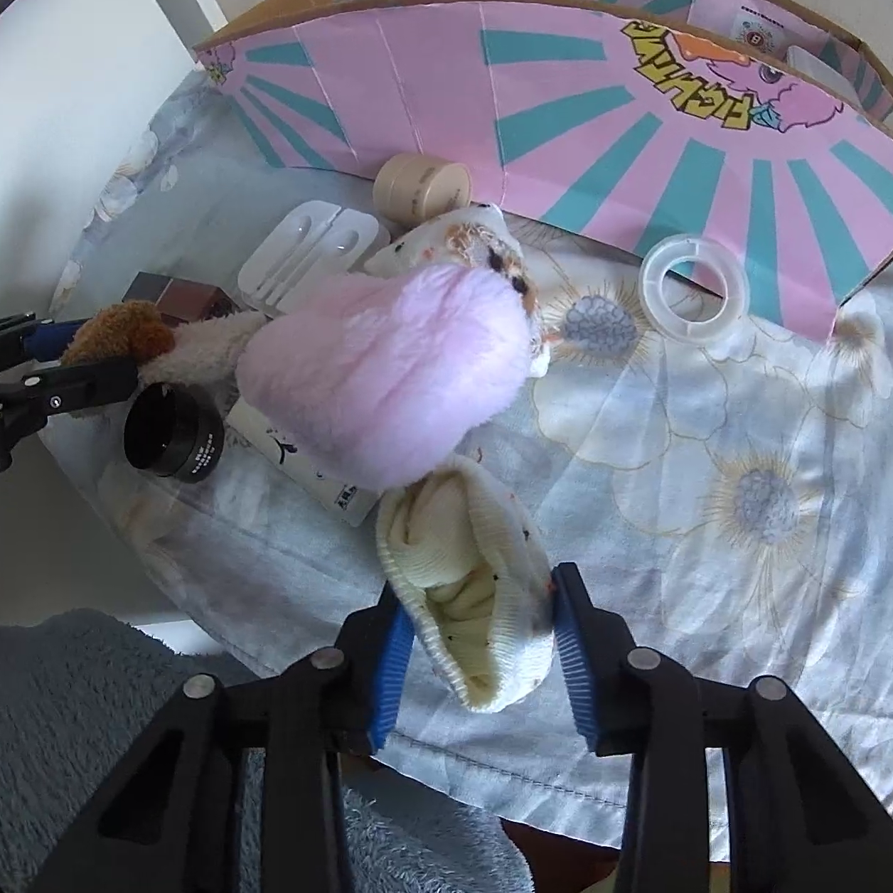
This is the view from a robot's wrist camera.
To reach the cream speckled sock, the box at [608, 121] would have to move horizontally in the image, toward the left.
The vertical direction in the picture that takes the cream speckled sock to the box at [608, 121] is up.
